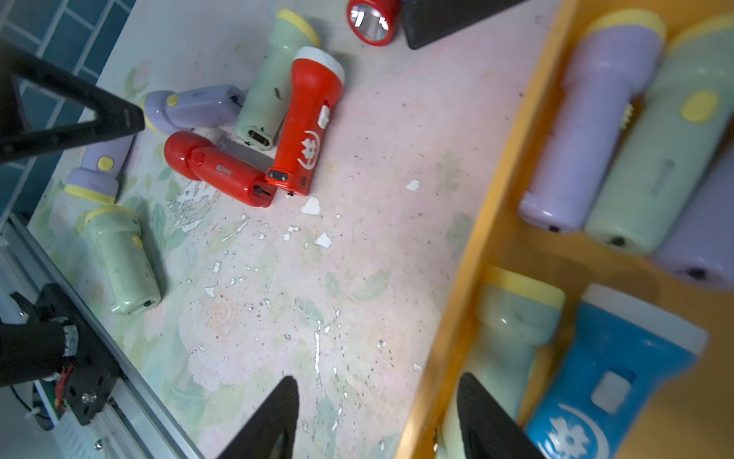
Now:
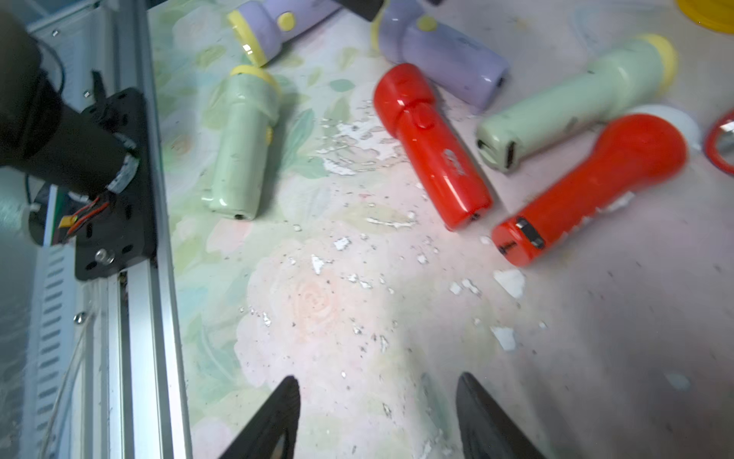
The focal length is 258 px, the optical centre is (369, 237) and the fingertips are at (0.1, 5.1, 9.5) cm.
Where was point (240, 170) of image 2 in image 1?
[125, 276]
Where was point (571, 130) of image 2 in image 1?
[283, 95]
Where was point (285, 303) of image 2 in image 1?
[206, 329]
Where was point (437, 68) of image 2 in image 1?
[198, 119]
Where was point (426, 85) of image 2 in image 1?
[193, 137]
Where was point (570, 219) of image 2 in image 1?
[297, 149]
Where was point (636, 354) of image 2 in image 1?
[388, 189]
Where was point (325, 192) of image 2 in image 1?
[192, 246]
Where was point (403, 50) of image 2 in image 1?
[174, 123]
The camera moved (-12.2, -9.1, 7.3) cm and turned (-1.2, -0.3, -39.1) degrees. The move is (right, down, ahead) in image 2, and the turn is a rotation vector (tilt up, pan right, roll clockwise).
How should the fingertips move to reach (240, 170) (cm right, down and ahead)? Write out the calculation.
Match in image 1: (125, 276)
Lens distortion: small
Without the rotation = (125, 276) rotated by (1.2, 0.3, 39.1) degrees = (158, 109)
Disparity in x = 158 - 240 = -82 px
Pixels from centre = 158 - 369 = -211 px
Depth = (focal length · move right - pixels from centre · move ahead) / disparity = (258 · (-12.2) - (-211) · 7.3) / (-82) = (-3147.6 - (-1540.3)) / (-82) = -1607.3 / (-82) = 19.6 cm
Right of the camera ≈ -9.9 cm
Down from the camera ≈ -4.7 cm
From the fingertips = (right, down, depth) - fingertips = (-9.9, -4.7, 19.6) - (0.1, 5.1, 9.5) = (-10.0, -9.8, 10.1) cm
If I closed now, would that point be between the fingertips? no
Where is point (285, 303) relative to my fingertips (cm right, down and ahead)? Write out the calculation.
Match in image 1: (206, 329)
Lens distortion: small
Without the rotation = (206, 329) rotated by (1.2, 0.3, 39.1) degrees = (189, 201)
Disparity in y = 201 - 303 = -102 px
Pixels from centre = 201 - 237 = -36 px
Depth = (focal length · move down - pixels from centre · move ahead) / disparity = (258 · (-9.1) - (-36) · 7.3) / (-102) = (-2347.8 - (-262.8)) / (-102) = -2085 / (-102) = 20.4 cm
Right of the camera ≈ -6.7 cm
Down from the camera ≈ 4.9 cm
From the fingertips = (right, down, depth) - fingertips = (-6.7, 4.9, 20.4) - (0.1, 5.1, 9.5) = (-6.8, -0.2, 10.9) cm
If I closed now, would that point be between the fingertips? no
